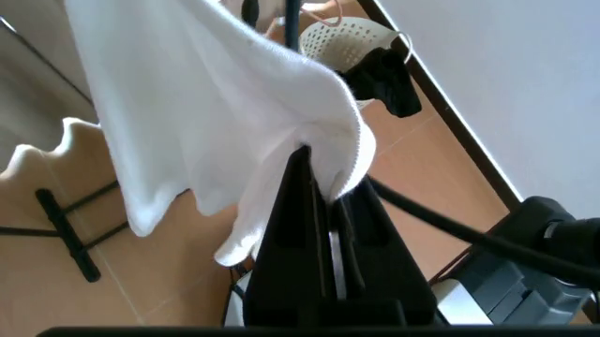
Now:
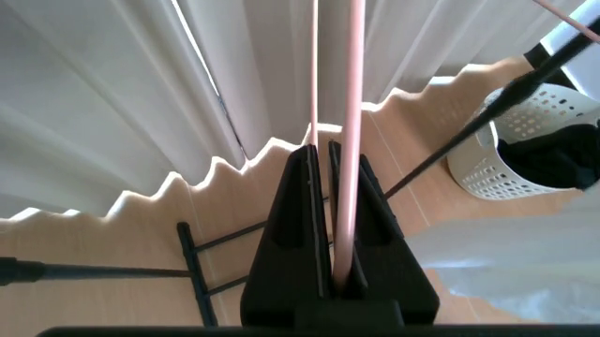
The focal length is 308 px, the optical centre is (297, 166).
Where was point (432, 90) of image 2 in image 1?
[274, 30]
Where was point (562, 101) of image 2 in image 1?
[367, 31]
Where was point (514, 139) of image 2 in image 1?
[346, 69]
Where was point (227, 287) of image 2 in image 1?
[102, 239]
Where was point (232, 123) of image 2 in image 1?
[58, 75]
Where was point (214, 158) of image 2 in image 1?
[63, 120]
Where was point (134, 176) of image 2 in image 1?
out of view
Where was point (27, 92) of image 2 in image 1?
out of view
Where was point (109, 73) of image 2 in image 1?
out of view
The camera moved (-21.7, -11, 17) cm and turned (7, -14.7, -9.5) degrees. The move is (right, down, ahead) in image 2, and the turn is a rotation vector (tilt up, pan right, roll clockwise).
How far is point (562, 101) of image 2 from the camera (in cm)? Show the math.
Same point in image 1: (367, 31)
Lens distortion: small
Corrected for the turn = (367, 31) rotated by (-7, 14.7, 9.5) degrees = (472, 83)
Disparity in x = 472 − 562 = -90 px
Pixels from centre = 472 − 297 = 175 px
Depth = (focal length × move right − pixels from centre × move ahead) ÷ disparity = (308 × (-21.7) − 175 × 17) ÷ (-90) = (-6683.6 − 2975) ÷ (-90) = -9658.6 ÷ (-90) = 107.3 cm
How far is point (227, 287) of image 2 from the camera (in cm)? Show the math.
Same point in image 1: (102, 239)
Lens distortion: small
Corrected for the turn = (102, 239) rotated by (-7, 14.7, 9.5) degrees = (184, 244)
Disparity in x = 184 − 227 = -43 px
Pixels from centre = 184 − 297 = -113 px
Depth = (focal length × move right − pixels from centre × move ahead) ÷ disparity = (308 × (-21.7) − (-113) × 17) ÷ (-43) = (-6683.6 − (-1921)) ÷ (-43) = -4762.6 ÷ (-43) = 110.8 cm
